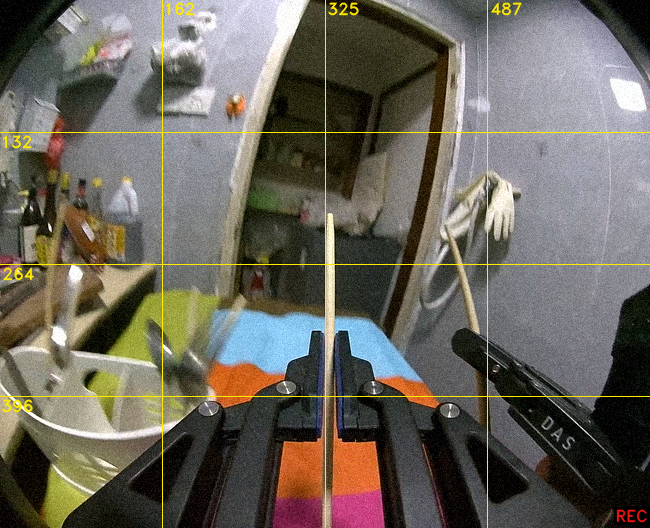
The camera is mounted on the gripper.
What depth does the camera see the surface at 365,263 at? Approx. 127.2 centimetres.
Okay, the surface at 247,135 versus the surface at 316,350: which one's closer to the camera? The surface at 316,350.
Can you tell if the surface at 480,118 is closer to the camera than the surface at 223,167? No.
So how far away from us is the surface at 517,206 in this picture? Approx. 63.3 centimetres.
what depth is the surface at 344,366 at Approx. 9.3 centimetres.
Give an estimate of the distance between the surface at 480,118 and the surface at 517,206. Approx. 45.0 centimetres.
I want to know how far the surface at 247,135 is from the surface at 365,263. Approx. 85.5 centimetres.
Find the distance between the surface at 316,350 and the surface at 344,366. Approx. 1.6 centimetres.
